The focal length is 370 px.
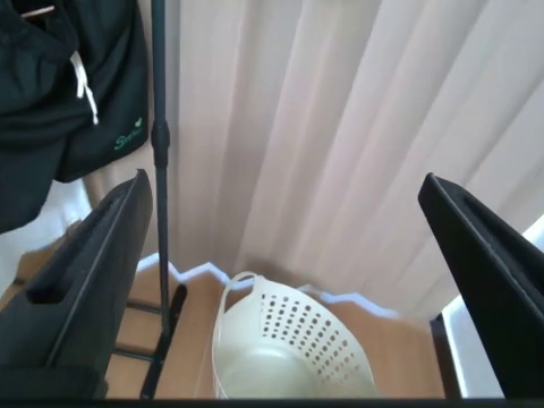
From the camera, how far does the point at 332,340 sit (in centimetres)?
107.1

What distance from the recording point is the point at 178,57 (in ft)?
2.858

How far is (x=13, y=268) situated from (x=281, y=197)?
840 millimetres

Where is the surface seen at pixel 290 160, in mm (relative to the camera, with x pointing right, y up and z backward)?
(53, 123, -1040)

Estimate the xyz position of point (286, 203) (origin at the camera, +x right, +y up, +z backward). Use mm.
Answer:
(44, 2, -1139)

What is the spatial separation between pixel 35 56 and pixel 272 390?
42.47 inches

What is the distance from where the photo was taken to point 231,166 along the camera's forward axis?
1.073 metres

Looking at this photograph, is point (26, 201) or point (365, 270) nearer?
point (26, 201)

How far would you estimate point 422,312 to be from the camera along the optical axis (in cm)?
133.4

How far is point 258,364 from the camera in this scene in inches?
47.06

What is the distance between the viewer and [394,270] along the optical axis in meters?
1.227

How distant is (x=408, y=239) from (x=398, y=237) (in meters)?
0.031

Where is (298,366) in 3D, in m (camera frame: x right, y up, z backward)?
(0.087, -0.527, -1.186)

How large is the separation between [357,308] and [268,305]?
41.3 cm

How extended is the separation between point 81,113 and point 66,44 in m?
0.156

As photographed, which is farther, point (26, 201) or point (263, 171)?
point (263, 171)

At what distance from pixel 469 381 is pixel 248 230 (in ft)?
2.654

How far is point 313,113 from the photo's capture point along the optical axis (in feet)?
3.081

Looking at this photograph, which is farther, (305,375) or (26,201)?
(305,375)

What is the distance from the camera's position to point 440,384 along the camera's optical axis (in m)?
1.218

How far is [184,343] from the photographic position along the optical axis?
46.64 inches
